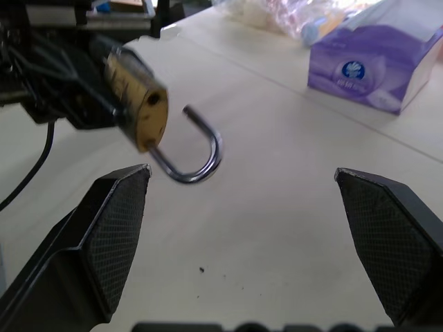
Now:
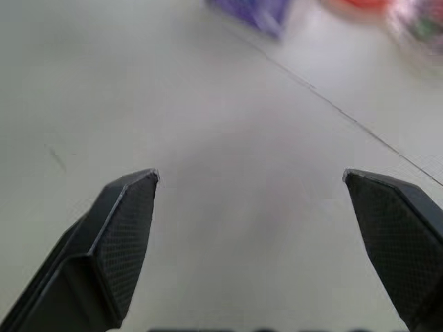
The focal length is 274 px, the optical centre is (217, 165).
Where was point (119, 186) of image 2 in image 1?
on the gripper
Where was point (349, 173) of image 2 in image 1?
on the gripper
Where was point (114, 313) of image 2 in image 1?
on the gripper
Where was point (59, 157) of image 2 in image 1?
[220, 274]
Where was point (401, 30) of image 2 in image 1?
out of view
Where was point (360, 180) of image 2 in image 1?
on the gripper
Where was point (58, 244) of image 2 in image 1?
on the gripper
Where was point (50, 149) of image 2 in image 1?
[211, 265]
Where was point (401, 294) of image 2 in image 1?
on the gripper
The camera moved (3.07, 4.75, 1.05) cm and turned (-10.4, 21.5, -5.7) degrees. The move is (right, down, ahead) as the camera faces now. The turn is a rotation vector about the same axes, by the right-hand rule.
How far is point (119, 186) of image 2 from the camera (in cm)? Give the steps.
Match in image 1: it moves with the camera, so can't triangulate
Depth ≈ 7.5 cm
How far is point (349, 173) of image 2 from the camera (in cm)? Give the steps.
Match in image 1: it moves with the camera, so can't triangulate
Depth ≈ 10.0 cm
